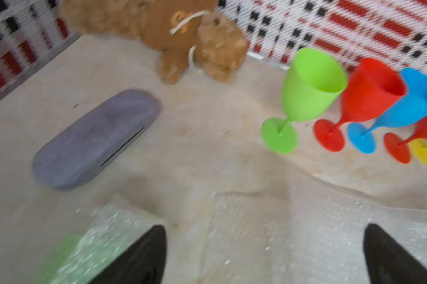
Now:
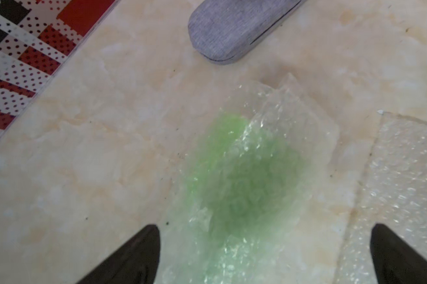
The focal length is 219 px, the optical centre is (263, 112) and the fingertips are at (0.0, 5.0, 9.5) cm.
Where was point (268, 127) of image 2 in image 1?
[99, 237]
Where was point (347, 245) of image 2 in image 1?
out of view
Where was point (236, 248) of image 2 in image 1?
out of view
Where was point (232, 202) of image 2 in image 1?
out of view
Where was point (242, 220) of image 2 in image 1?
out of view
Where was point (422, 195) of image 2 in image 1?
[243, 247]
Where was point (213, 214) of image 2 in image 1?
out of view
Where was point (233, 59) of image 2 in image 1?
[81, 183]
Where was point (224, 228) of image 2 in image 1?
out of view
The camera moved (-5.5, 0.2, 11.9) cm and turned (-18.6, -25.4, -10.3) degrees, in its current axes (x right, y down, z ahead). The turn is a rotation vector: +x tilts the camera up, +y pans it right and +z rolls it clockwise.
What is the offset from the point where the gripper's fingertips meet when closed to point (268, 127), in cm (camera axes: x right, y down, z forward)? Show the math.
In image 1: (99, 237)
Lens distortion: small
With the camera's turn undone = (99, 237) rotated by (18.6, 25.4, 10.3) degrees = (218, 126)
Disparity in x = 218 - 268 = -50 px
Pixels from centre = 218 - 263 = -45 px
Depth = (focal length * move right - pixels from centre * move ahead) / disparity = (219 * (-5.5) - (-45) * 11.9) / (-50) = (-1204.5 - (-535.5)) / (-50) = -669 / (-50) = 13.4 cm
Right of the camera = (x - centre x) * depth / focal length = (268 - 263) * 13.4 / 219 = 0.3 cm
Down from the camera = (y - centre y) * depth / focal length = (127 - 112) * 13.4 / 219 = 0.9 cm
Offset = (right, down, depth) - fingertips = (0.3, 0.9, 13.4) - (0.0, 5.0, 9.5) = (0.3, -4.1, 3.9) cm
Between the fingers? no
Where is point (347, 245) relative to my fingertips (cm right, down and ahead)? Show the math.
In image 1: out of view, so can't triangulate
Depth ≈ 20.0 cm
Right of the camera ≈ 7.7 cm
Down from the camera ≈ 11.4 cm
Offset = (right, down, depth) - fingertips = (7.7, 11.4, 20.0) - (0.0, 5.0, 9.5) = (7.7, 6.4, 10.5) cm
Between the fingers? no
